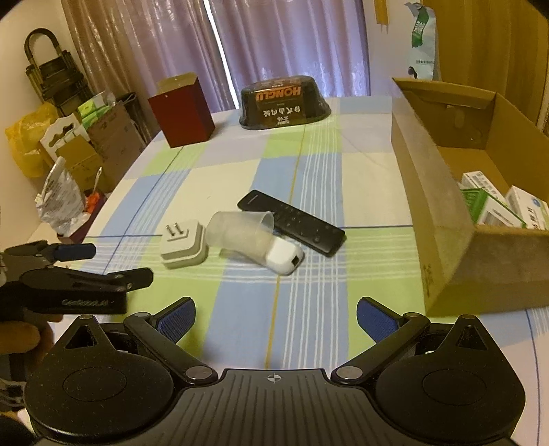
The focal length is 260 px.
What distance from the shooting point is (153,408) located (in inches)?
1.62

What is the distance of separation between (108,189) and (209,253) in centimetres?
105.5

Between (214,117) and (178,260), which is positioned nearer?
(178,260)

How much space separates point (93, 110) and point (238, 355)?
1.49 metres

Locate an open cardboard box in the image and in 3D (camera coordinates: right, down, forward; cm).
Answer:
(443, 220), at (14.0, -1.4, 18.0)

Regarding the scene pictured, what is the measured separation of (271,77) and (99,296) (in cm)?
150.1

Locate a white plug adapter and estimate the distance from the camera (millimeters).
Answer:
(184, 249), 306 millimeters

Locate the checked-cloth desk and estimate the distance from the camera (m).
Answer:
(240, 329), 0.251 m

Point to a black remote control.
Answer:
(292, 221)

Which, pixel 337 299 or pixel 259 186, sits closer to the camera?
pixel 337 299

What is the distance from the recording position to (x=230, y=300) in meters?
0.28

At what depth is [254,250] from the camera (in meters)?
0.29

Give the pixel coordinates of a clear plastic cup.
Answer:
(240,237)

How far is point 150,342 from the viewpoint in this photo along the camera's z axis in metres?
0.07

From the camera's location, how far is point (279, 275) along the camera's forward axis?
0.29 meters

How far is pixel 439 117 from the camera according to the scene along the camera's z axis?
13.45 inches

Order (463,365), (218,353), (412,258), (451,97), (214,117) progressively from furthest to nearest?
(214,117) > (451,97) > (412,258) > (218,353) > (463,365)

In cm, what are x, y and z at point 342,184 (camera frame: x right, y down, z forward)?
(10.1, -7.8, 36.6)

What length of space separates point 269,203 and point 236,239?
8.2 centimetres

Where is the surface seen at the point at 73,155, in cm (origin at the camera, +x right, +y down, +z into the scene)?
(-95.0, -38.7, 89.0)

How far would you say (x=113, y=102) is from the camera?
1063 millimetres

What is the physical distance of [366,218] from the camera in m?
0.32
